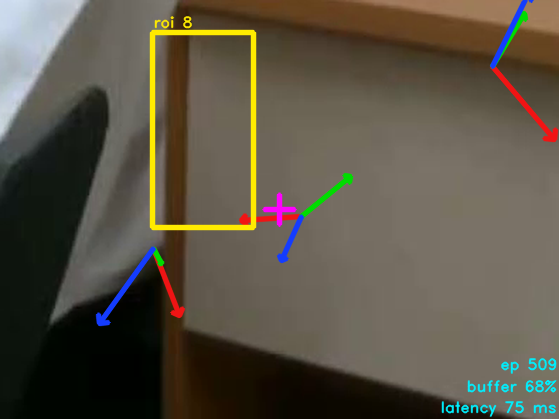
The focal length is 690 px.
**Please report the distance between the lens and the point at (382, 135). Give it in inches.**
13.8 inches

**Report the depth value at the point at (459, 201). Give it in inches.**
13.7 inches

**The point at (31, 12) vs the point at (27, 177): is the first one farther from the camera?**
yes

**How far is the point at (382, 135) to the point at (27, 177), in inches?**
10.5 inches

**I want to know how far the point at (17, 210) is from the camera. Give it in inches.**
3.8 inches

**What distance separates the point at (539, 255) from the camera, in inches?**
13.5 inches

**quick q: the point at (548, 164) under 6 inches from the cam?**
no

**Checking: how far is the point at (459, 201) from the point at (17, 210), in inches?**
11.0 inches

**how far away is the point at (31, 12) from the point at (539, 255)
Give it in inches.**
11.0 inches

